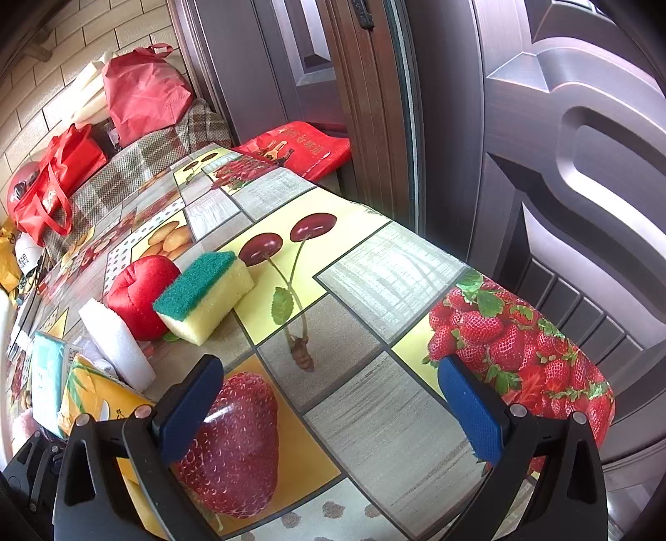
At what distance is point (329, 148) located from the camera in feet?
1.82

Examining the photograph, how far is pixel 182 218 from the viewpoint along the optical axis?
0.946 ft

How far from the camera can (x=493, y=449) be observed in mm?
54

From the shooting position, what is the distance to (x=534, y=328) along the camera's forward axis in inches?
4.08

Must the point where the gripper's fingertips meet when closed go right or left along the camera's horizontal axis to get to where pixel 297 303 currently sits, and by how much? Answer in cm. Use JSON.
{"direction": "left", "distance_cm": 2.1}

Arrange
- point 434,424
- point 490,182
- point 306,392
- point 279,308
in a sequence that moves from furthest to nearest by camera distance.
point 490,182 → point 279,308 → point 306,392 → point 434,424

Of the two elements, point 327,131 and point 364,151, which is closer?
point 364,151

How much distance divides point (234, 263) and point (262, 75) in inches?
29.82

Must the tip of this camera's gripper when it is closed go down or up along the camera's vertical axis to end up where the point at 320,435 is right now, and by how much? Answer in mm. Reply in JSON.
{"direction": "down", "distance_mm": 34}

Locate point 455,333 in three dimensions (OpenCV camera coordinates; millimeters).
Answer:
(64, 26, 118)

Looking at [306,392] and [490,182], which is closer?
[306,392]

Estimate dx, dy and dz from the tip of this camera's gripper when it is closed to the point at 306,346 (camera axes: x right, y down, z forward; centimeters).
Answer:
(-1.4, -0.2, 0.6)

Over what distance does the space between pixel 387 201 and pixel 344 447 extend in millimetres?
355

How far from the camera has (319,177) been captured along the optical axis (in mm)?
543

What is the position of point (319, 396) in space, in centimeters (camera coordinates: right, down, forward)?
(-0.5, 5.5, 11.6)

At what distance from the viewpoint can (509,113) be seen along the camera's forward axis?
22.1 cm

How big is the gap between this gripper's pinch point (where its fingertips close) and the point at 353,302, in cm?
3.3

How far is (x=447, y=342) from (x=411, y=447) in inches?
2.12

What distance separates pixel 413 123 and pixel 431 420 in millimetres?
307

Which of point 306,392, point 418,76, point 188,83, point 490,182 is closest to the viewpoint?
point 306,392

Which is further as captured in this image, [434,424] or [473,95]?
[473,95]

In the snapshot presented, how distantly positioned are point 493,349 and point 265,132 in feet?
2.72

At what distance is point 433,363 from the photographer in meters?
0.11

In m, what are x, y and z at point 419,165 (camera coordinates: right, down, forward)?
(0.119, -0.156, 0.303)

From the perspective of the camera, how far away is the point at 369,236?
17.7 cm

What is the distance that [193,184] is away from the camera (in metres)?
0.36

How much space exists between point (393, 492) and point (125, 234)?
0.48 m
